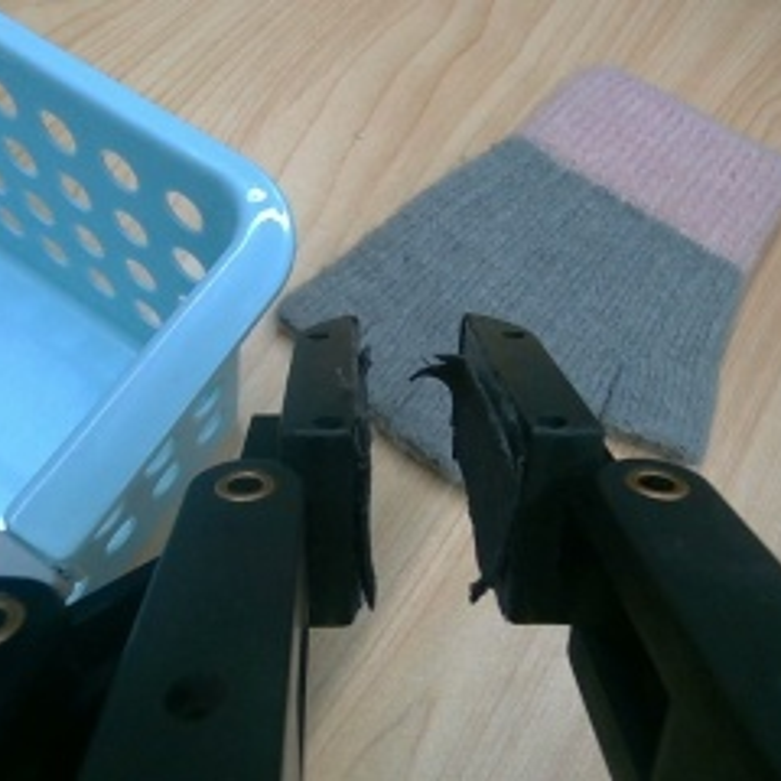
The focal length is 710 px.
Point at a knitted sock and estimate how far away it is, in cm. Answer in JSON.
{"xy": [587, 235], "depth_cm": 20.8}
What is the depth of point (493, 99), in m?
0.248
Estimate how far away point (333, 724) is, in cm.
15.5
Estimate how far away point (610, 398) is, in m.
0.191
